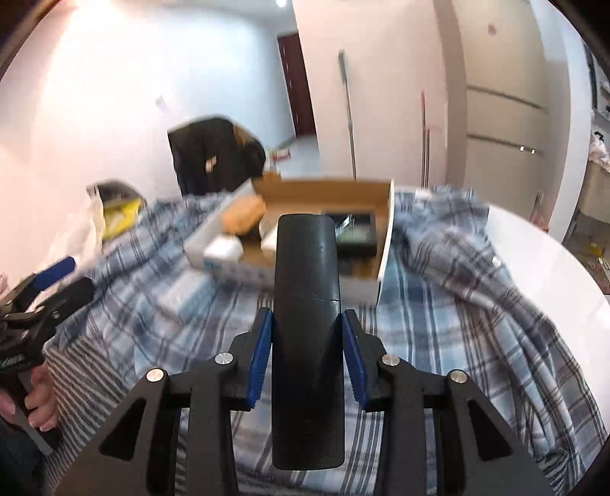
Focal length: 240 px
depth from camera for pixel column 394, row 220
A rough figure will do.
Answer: Along the camera's viewing axis, pixel column 394, row 220 is 29 cm out.
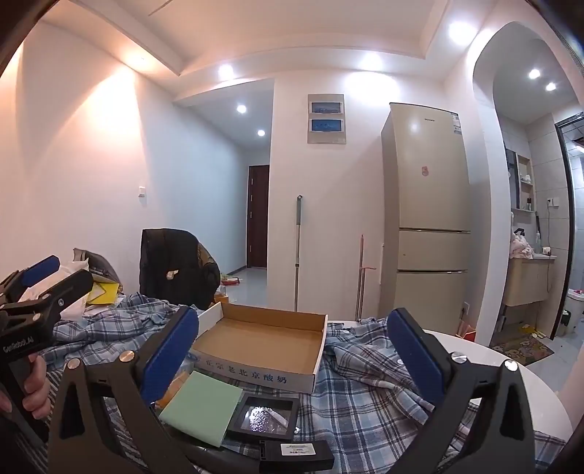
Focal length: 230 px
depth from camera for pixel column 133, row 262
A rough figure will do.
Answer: Along the camera's viewing axis, pixel column 133, row 262 is 176 cm out.
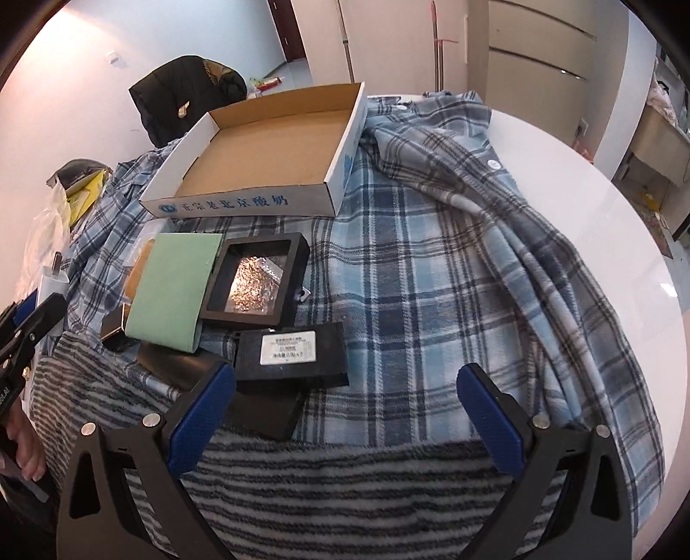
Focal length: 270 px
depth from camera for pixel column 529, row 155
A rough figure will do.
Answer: Along the camera's viewing axis, pixel column 529, row 155 is 22 cm out.
